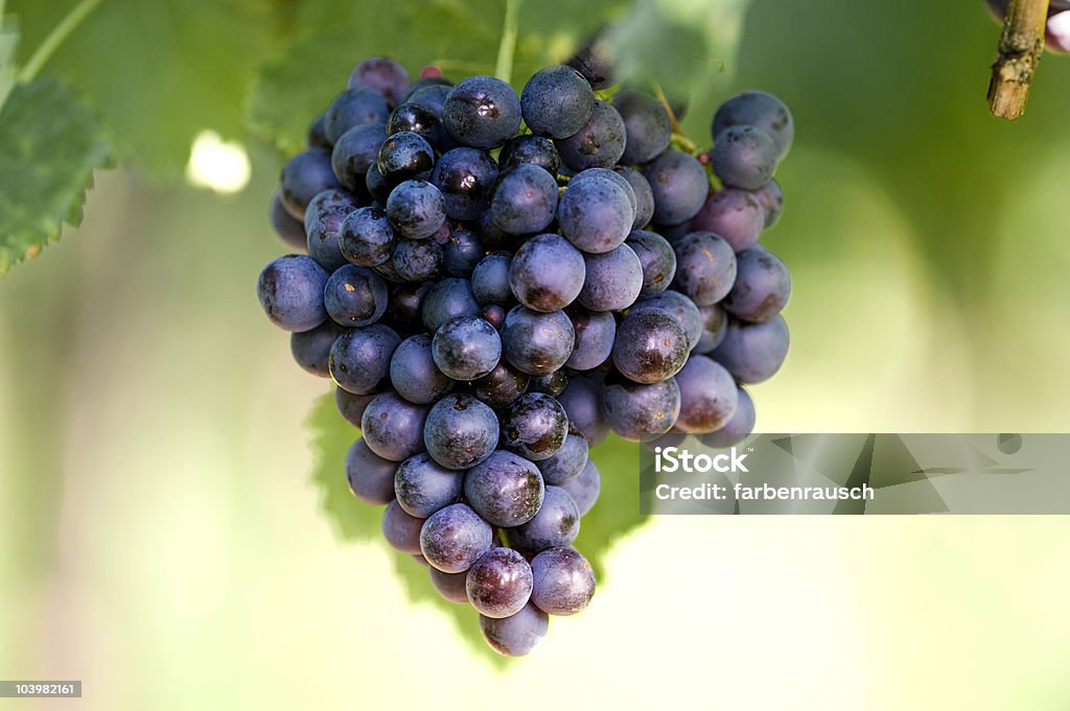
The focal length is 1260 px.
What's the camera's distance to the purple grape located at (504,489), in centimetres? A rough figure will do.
23 cm
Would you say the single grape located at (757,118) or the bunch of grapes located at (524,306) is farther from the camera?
The single grape
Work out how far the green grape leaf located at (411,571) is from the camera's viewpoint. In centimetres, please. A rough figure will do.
33 cm
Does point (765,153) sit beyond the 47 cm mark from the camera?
No
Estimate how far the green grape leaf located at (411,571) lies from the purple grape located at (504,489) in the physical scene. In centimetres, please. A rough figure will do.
10 cm
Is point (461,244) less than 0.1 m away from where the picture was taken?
No
